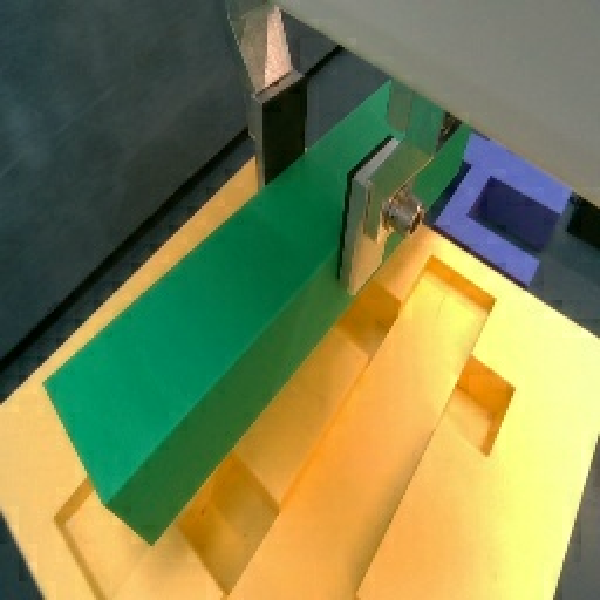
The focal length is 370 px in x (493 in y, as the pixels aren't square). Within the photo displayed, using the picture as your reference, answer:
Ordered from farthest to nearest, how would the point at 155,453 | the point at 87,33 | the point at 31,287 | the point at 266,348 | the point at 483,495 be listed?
the point at 87,33, the point at 31,287, the point at 483,495, the point at 266,348, the point at 155,453

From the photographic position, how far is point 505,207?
11.20 inches

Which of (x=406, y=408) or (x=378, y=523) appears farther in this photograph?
(x=406, y=408)

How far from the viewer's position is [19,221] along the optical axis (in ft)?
0.840

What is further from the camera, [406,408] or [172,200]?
[172,200]

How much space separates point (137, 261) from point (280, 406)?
18.0 cm

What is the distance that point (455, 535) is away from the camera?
14.9 centimetres

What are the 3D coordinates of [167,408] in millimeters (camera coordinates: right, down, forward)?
(-34, 21, 99)

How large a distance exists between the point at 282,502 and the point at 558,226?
281 mm

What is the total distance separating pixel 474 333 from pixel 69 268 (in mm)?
279

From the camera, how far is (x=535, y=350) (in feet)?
0.605

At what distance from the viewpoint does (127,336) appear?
0.108 meters

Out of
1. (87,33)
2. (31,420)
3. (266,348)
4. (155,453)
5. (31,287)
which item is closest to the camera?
(155,453)

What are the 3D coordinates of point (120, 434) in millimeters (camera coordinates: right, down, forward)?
(-45, 26, 95)

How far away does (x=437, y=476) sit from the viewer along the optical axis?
15.9 cm

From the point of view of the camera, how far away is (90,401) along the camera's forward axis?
0.099 meters

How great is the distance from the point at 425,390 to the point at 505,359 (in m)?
0.041

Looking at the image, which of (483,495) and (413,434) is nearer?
(483,495)

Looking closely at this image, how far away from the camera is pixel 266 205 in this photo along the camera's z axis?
0.447 feet

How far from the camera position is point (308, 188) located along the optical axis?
142 mm

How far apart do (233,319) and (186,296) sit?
0.054 feet

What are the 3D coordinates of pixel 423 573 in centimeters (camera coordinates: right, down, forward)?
(5.1, 8.0, 14.3)

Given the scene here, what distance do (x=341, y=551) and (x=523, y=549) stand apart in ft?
0.239
